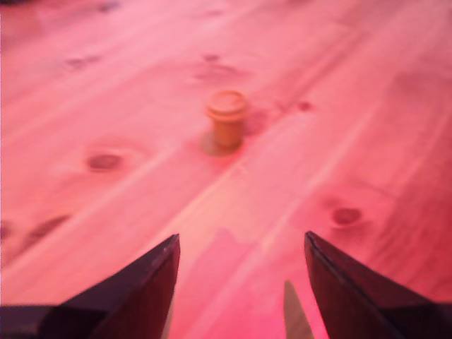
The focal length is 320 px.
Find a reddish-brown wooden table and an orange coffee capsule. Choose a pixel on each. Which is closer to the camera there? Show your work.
Reddish-brown wooden table: pixel (352, 106), depth: about 24.1 cm
Orange coffee capsule: pixel (227, 126), depth: about 19.8 cm
Depths: 19.8 < 24.1
Answer: orange coffee capsule
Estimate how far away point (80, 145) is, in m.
0.224
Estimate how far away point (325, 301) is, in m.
0.109
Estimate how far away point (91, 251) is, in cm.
16.6
